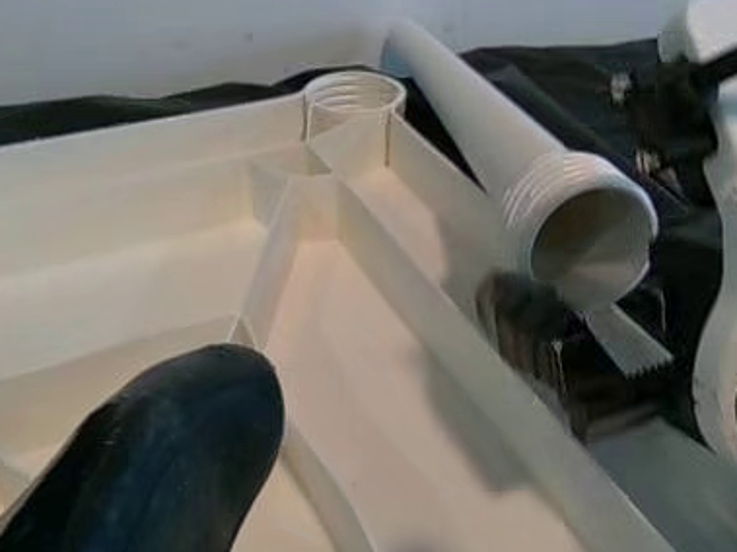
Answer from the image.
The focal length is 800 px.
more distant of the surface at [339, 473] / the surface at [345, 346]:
surface at [345, 346]
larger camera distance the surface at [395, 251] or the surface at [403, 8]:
surface at [403, 8]
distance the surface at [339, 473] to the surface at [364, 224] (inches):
5.0
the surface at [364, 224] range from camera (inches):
13.2
